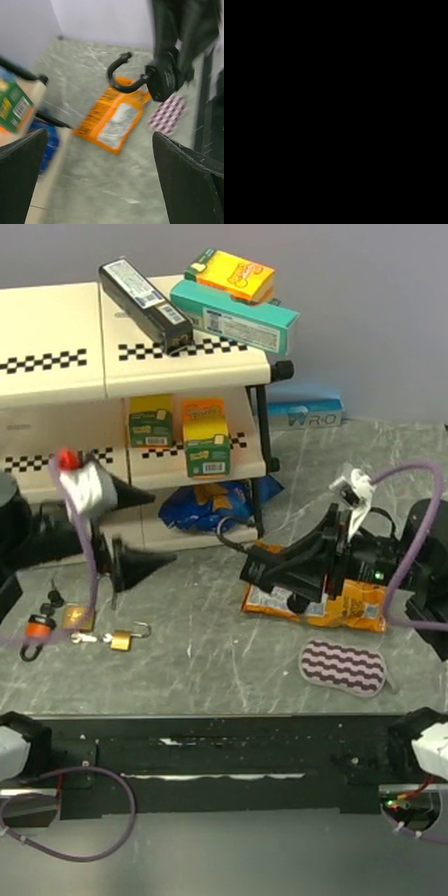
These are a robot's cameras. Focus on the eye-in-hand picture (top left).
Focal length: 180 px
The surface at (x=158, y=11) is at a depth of 241 millimeters.
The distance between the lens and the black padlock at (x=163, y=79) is 220 millimeters.
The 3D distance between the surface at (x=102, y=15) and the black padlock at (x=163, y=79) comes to 695 millimeters.
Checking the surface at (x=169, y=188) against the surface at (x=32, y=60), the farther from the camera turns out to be the surface at (x=32, y=60).
